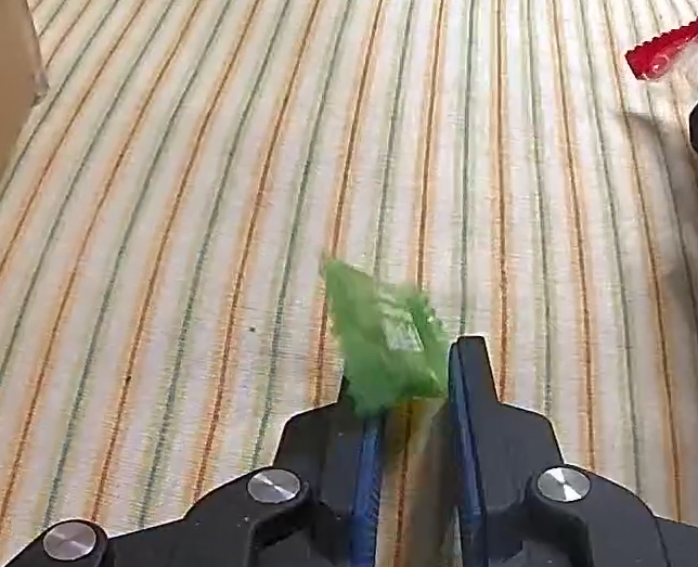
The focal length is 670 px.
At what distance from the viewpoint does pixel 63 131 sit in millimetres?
160

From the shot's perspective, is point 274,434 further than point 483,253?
No

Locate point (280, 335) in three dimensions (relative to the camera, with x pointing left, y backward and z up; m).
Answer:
(0.014, -0.136, -0.011)

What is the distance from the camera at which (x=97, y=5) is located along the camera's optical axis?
0.188 m

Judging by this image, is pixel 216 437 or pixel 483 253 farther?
pixel 483 253

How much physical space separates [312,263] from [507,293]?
4.3cm

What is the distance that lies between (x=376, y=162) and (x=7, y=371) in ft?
0.323

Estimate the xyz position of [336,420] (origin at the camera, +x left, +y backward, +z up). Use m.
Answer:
(0.002, -0.103, -0.021)

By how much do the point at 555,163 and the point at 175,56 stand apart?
0.358 ft

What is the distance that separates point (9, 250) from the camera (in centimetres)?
14.1

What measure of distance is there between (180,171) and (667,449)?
126 mm

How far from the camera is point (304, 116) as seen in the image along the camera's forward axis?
6.53 inches

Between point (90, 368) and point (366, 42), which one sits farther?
point (366, 42)

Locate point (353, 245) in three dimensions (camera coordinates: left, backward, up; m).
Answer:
(-0.001, -0.148, 0.008)

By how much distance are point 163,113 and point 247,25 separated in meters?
0.042

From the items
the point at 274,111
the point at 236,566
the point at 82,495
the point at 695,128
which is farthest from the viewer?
the point at 274,111

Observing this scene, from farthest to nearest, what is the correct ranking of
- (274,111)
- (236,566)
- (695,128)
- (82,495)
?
1. (274,111)
2. (695,128)
3. (82,495)
4. (236,566)

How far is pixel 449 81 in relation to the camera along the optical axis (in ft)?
0.577

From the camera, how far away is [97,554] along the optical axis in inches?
2.84

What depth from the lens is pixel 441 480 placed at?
122mm

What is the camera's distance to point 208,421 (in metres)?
0.125

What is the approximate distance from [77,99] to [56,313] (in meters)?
0.065

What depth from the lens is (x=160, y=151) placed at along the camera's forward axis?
0.519 feet
